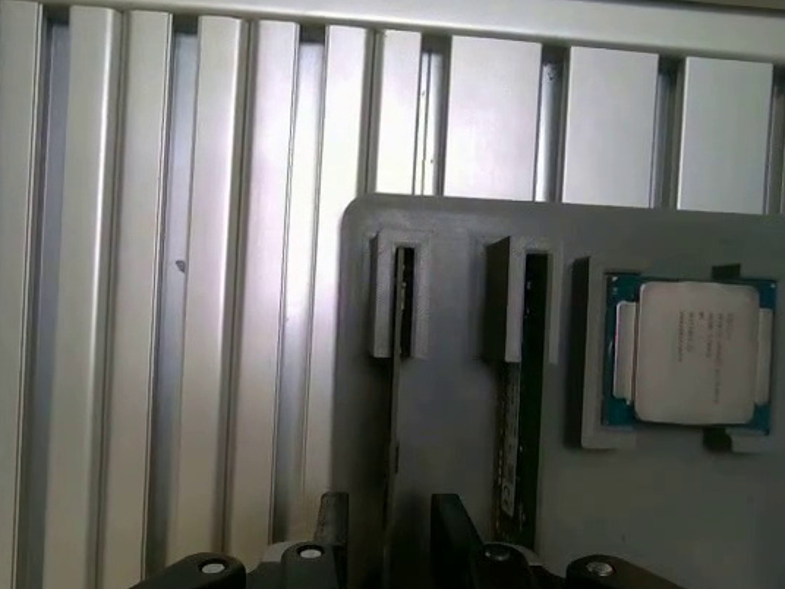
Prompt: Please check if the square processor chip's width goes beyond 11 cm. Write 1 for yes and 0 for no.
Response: 0

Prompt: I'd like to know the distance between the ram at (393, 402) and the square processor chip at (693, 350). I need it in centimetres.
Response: 9 cm or so.

